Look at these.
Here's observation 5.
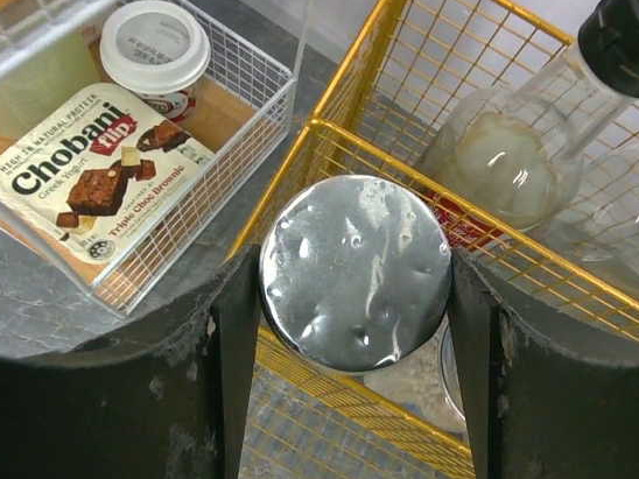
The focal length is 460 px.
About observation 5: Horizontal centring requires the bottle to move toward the left.
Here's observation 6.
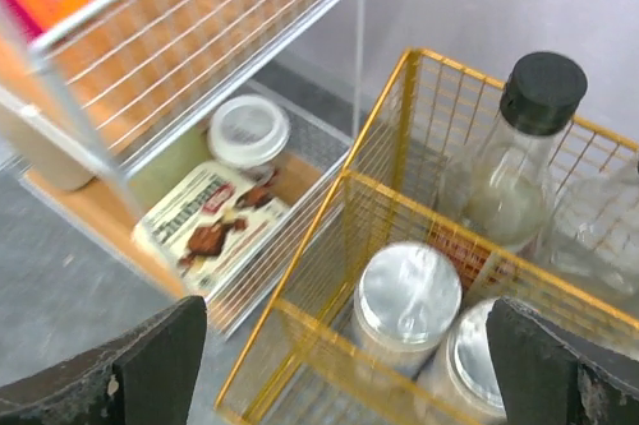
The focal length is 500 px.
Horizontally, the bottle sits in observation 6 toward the right.
